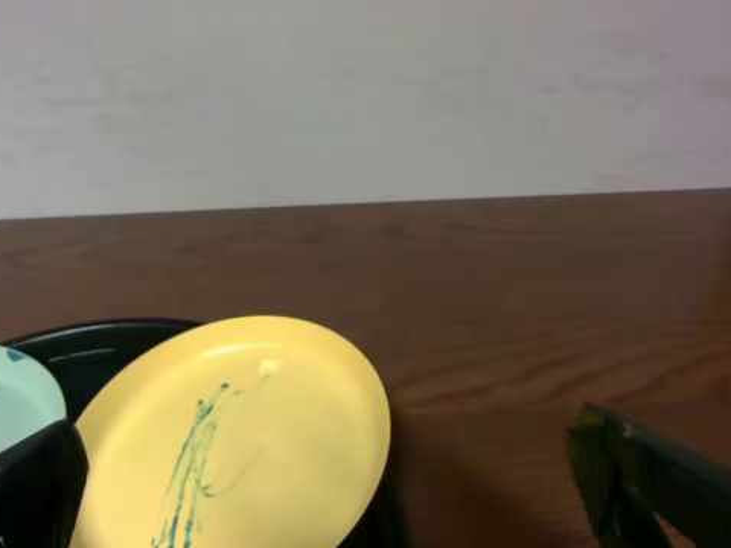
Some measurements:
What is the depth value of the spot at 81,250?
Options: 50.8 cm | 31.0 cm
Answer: 50.8 cm
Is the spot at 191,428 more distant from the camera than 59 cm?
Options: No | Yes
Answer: No
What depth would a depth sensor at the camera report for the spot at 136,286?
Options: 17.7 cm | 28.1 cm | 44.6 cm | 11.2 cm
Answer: 44.6 cm
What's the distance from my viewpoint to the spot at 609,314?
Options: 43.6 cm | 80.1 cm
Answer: 43.6 cm
